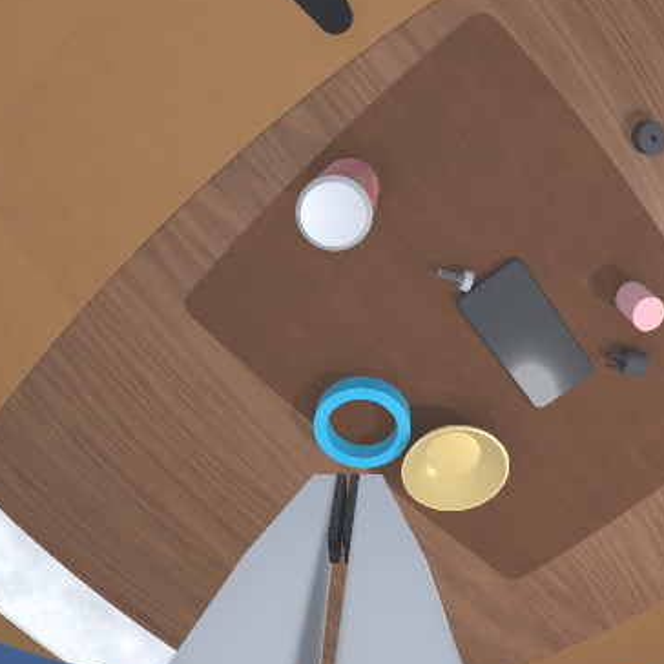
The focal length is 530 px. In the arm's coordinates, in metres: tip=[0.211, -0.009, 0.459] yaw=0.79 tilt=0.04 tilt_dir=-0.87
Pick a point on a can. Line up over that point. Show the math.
Can: pixel (338, 205)
Going straight down, the gripper lands at: (386, 186)
Offset right in the image ~ -0.030 m
Offset up in the image ~ 0.007 m (measured in the arm's xy plane; from this camera angle, the point appears below the landing spot)
Image right, in the arm's axes = (cos(yaw), sin(yaw)) = (cos(0.79), sin(0.79)) = (0.704, 0.710)
Image up, in the arm's axes = (-sin(yaw), cos(yaw)) = (-0.710, 0.704)
Move = offset right * image right + offset up * image up = -0.030 * (0.704, 0.710) + 0.007 * (-0.710, 0.704) = (-0.026, -0.016) m
New position = tip + move = (0.211, -0.009) + (-0.026, -0.016) = (0.185, -0.025) m
Length of the move = sqrt((-0.026)**2 + (-0.016)**2) = 0.031 m
Already lined up (within 0.02 m)? 0.031 >= 0.02, so no
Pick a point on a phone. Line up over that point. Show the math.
Phone: pixel (526, 332)
Going straight down, the gripper lands at: (386, 186)
Offset right in the image ~ 0.137 m
Offset up in the image ~ -0.145 m
Image right, in the arm's axes = (cos(yaw), sin(yaw)) = (cos(0.79), sin(0.79)) = (0.704, 0.710)
Image up, in the arm's axes = (-sin(yaw), cos(yaw)) = (-0.710, 0.704)
Move = offset right * image right + offset up * image up = 0.137 * (0.704, 0.710) + (-0.145) * (-0.710, 0.704) = (0.199, -0.005) m
New position = tip + move = (0.211, -0.009) + (0.199, -0.005) = (0.410, -0.014) m
Length of the move = sqrt(0.199**2 + (-0.005)**2) = 0.199 m
Already lined up (within 0.02 m)? 0.199 >= 0.02, so no
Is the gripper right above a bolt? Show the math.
Bolt: pixel (458, 278)
Going straight down, the gripper lands at: (386, 186)
Offset right in the image ~ 0.065 m
Offset up in the image ~ -0.086 m
Image right, in the arm's axes = (cos(yaw), sin(yaw)) = (cos(0.79), sin(0.79)) = (0.704, 0.710)
Image up, in the arm's axes = (-sin(yaw), cos(yaw)) = (-0.710, 0.704)
Move = offset right * image right + offset up * image up = 0.065 * (0.704, 0.710) + (-0.086) * (-0.710, 0.704) = (0.107, -0.014) m
New position = tip + move = (0.211, -0.009) + (0.107, -0.014) = (0.318, -0.023) m
Length of the move = sqrt(0.107**2 + (-0.014)**2) = 0.108 m
Lined up (within 0.02 m)? 0.108 >= 0.02, so no
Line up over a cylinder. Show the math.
Cylinder: pixel (641, 305)
Going straight down, the gripper lands at: (386, 186)
Offset right in the image ~ 0.240 m
Offset up in the image ~ -0.100 m
Image right, in the arm's axes = (cos(yaw), sin(yaw)) = (cos(0.79), sin(0.79)) = (0.704, 0.710)
Image up, in the arm's axes = (-sin(yaw), cos(yaw)) = (-0.710, 0.704)
Move = offset right * image right + offset up * image up = 0.240 * (0.704, 0.710) + (-0.100) * (-0.710, 0.704) = (0.240, 0.100) m
New position = tip + move = (0.211, -0.009) + (0.240, 0.100) = (0.451, 0.091) m
Length of the move = sqrt(0.240**2 + 0.100**2) = 0.260 m
Already lined up (within 0.02 m)? 0.260 >= 0.02, so no
